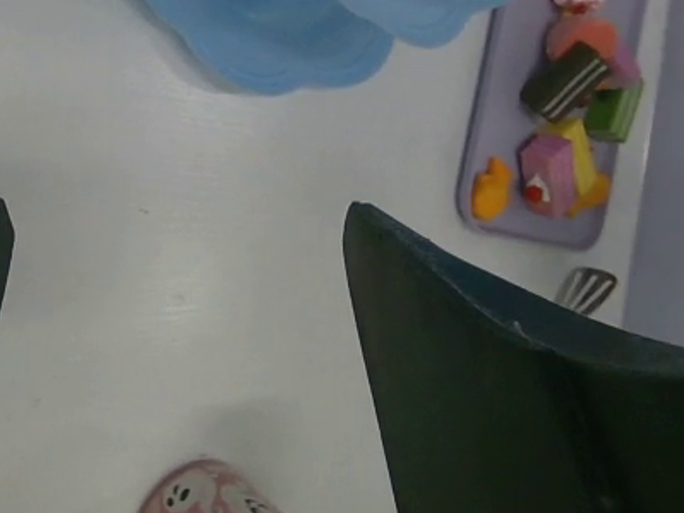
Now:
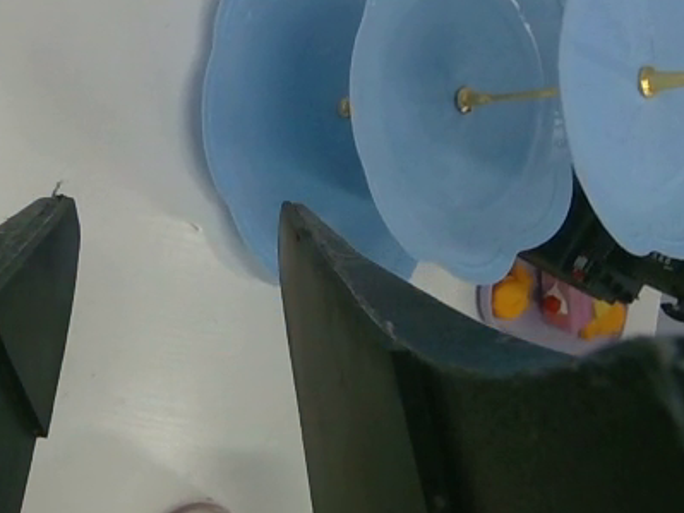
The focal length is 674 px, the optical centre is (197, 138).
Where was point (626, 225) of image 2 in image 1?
moved
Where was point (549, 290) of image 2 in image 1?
[530, 180]
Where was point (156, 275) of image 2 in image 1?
[110, 270]
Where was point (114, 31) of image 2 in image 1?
[12, 30]
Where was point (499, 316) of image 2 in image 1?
[481, 217]
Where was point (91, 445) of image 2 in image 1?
[73, 442]
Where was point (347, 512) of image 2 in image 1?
on the gripper
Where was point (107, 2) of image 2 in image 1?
out of view
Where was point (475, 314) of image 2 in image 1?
[454, 222]
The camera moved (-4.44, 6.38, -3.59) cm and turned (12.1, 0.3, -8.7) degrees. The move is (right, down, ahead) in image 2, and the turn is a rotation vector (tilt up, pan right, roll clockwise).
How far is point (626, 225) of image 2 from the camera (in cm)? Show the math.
Same point in image 1: it moved, so can't triangulate
Depth by eye ~ 27.1 cm
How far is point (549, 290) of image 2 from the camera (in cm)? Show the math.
Same point in image 1: (530, 180)
Lens distortion: small
With the camera's turn undone = (530, 180) rotated by (-12.1, -0.3, 8.7) degrees = (519, 379)
Disparity in y = 379 - 290 = 89 px
Pixels from centre = 379 - 138 = 241 px
Depth = (focal length * move down - pixels from centre * move ahead) / disparity = (674 * 6.38 - 241 * (-3.59)) / 89 = (4300.12 - (-865.19)) / 89 = 5165.31 / 89 = 58.0 cm
